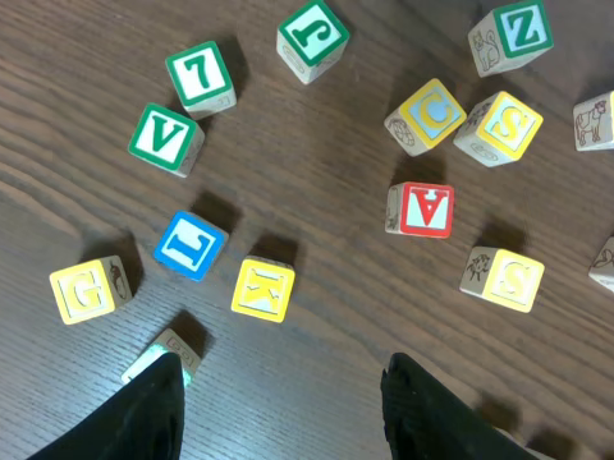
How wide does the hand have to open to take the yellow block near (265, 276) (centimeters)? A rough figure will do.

roughly 3 centimeters

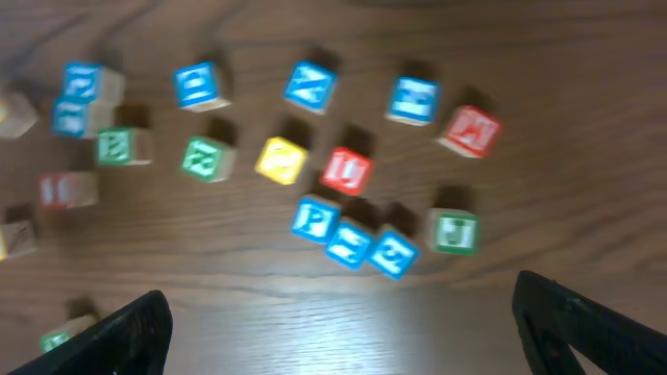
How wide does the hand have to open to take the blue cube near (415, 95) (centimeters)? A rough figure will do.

roughly 3 centimeters

